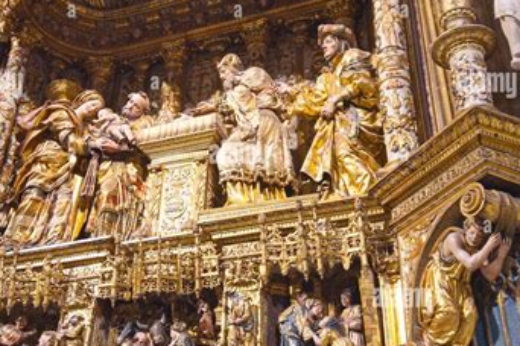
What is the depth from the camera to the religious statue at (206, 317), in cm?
513.7
